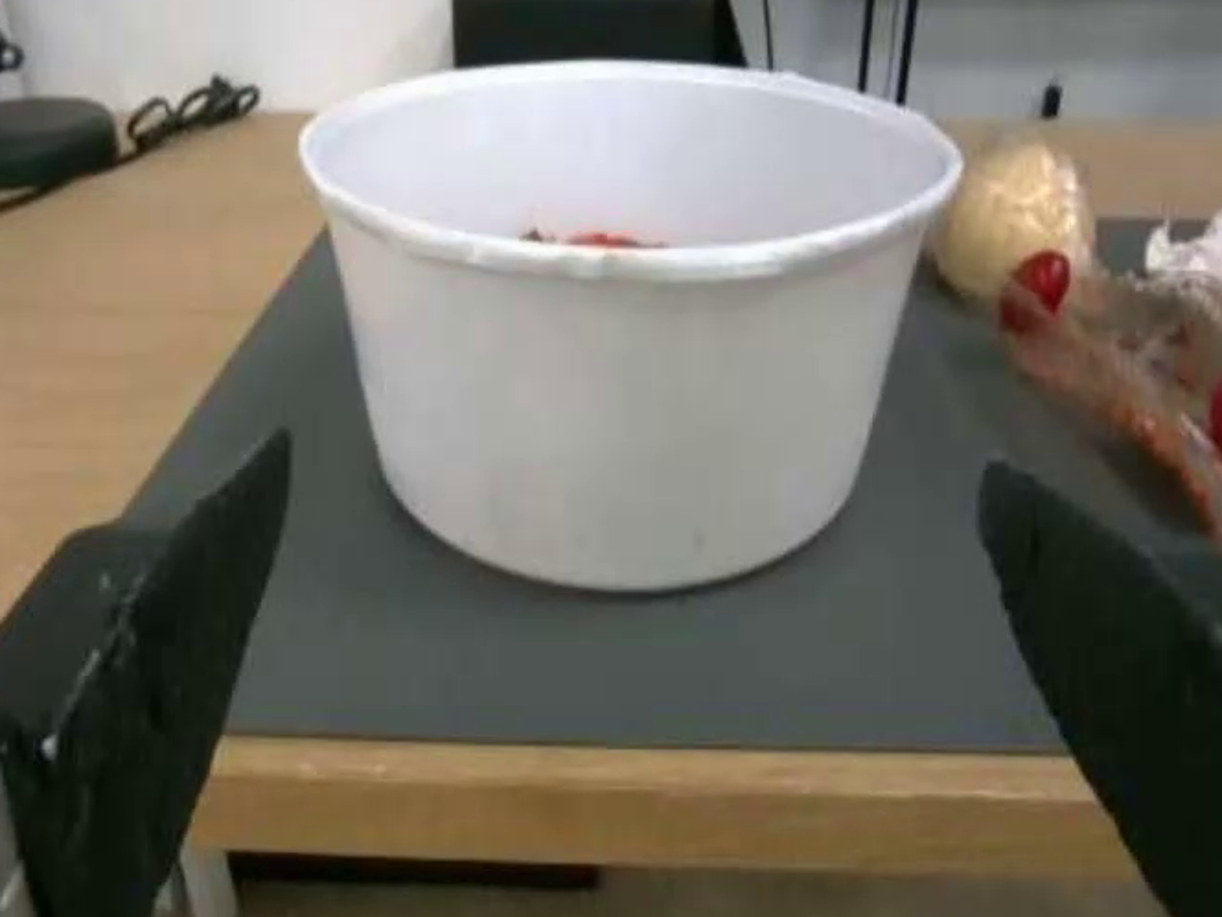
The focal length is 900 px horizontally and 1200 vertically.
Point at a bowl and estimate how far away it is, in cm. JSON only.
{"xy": [634, 339], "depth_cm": 23.7}
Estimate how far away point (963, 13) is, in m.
2.796
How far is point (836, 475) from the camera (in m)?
0.297
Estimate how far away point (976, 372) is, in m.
0.400
